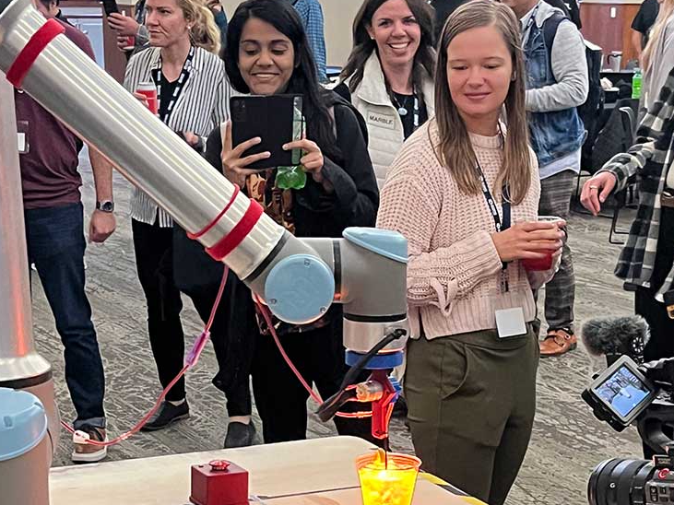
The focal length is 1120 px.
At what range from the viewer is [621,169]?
316cm

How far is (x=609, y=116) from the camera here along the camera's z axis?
7926 mm

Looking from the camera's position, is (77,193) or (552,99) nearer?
(77,193)

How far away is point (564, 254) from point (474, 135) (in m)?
2.25

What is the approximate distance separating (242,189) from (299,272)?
1.88m

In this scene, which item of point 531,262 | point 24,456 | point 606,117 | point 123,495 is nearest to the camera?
point 24,456

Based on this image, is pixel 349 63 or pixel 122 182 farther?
pixel 122 182

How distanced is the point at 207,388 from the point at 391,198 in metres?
2.32

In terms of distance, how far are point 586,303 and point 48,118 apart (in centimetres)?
311

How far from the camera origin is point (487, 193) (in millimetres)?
2461

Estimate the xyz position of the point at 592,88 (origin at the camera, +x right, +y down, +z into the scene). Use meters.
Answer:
(1.69, -1.09, 7.41)

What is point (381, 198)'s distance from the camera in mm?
2486

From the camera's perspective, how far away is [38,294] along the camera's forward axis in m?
6.16

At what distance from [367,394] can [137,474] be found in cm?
66

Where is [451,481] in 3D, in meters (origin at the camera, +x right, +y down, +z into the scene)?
(0.25, 0.50, 2.42)

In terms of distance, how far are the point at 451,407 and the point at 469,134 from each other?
606 millimetres

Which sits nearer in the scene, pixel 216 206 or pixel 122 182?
pixel 216 206

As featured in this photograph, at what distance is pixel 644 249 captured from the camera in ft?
11.0

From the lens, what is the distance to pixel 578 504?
3387 millimetres

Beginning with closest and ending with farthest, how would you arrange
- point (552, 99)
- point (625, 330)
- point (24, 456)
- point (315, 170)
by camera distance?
point (24, 456)
point (625, 330)
point (315, 170)
point (552, 99)

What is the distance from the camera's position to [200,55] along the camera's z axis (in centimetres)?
389

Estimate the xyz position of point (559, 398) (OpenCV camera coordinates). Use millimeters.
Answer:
(861, 566, 4331)

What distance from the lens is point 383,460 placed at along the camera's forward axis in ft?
5.09
